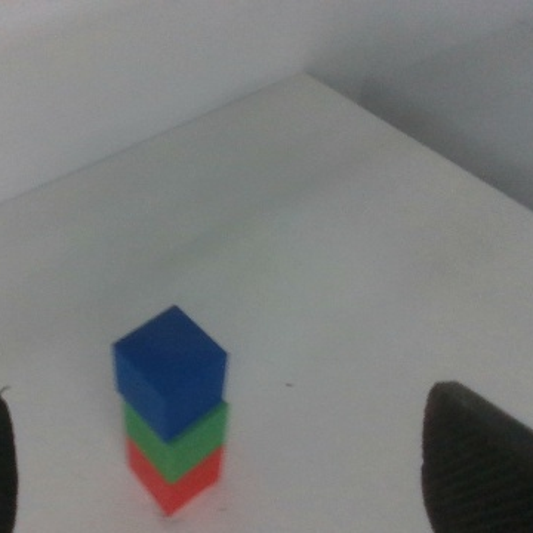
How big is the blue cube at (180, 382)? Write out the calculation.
Real size ≈ 6.6 cm
Edge pixels: (139, 328), (203, 413)
Apparent size = √((203 - 139)² + (413 - 328)²) = 106 px
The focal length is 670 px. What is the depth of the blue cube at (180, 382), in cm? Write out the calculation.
Depth = focal length · real size / apparent size = 670 · 6.6 / 106 = 41.7 cm
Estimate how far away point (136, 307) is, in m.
0.611
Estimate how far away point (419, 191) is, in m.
0.726
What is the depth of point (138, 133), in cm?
76.6
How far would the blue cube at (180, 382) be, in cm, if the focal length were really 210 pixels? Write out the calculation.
Depth = focal length · real size / apparent size = 210 · 6.6 / 106 = 13.1 cm
